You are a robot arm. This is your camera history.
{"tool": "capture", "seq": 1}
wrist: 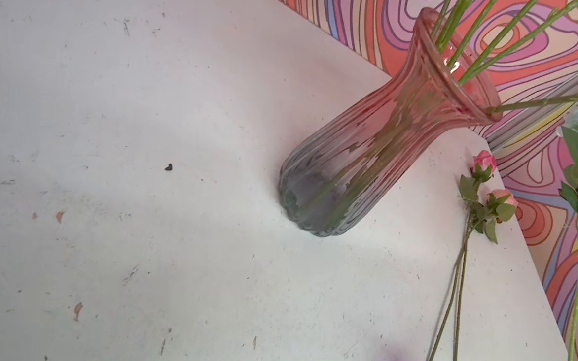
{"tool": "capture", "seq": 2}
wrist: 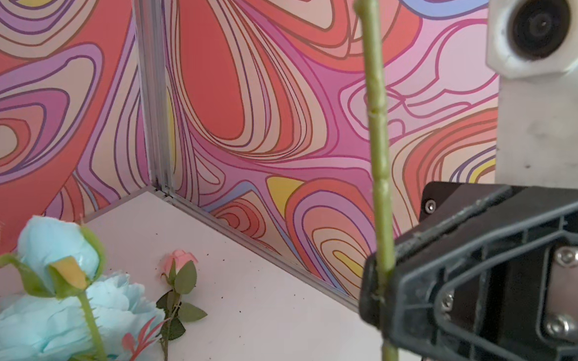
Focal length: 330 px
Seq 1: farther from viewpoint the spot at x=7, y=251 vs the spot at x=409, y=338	The spot at x=409, y=338
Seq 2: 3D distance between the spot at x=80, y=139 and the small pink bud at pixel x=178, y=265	11.8 in
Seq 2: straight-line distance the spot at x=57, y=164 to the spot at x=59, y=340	25.3 in
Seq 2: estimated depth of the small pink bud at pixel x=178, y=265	25.5 in
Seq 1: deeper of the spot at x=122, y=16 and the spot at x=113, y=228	The spot at x=122, y=16
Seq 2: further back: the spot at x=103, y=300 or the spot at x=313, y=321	The spot at x=313, y=321
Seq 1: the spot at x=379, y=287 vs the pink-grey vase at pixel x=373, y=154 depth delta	3.7 in
